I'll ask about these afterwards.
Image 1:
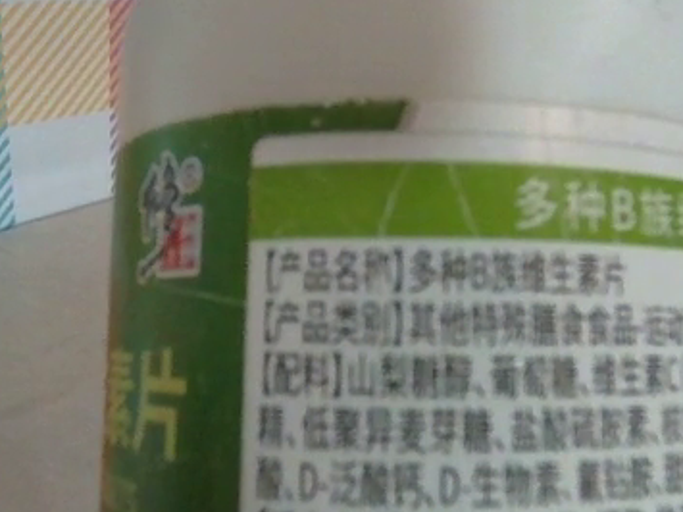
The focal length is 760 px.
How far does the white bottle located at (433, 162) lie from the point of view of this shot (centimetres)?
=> 4.8
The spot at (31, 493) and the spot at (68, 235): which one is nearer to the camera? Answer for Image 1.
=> spot at (31, 493)
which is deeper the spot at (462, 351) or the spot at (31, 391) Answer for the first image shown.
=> spot at (31, 391)
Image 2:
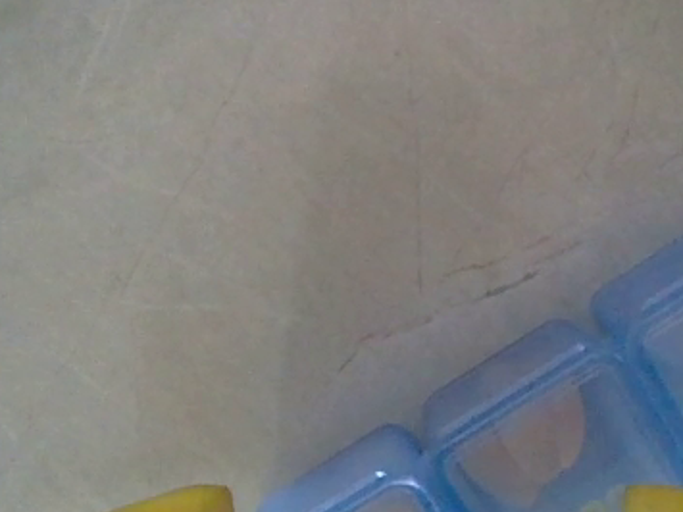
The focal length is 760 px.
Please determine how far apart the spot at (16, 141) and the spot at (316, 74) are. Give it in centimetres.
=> 4.2
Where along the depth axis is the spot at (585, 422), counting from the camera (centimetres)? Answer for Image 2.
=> 8.9
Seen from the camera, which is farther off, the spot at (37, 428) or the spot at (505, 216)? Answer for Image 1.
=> spot at (37, 428)
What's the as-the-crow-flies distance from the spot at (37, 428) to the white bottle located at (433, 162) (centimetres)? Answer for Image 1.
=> 40.7
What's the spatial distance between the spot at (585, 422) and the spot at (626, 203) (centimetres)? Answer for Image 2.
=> 3.5
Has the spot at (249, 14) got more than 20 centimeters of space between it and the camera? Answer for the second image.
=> no
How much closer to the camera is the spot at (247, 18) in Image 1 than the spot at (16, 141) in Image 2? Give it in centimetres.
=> 5.5
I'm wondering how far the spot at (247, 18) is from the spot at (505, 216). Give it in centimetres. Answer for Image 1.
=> 2.3
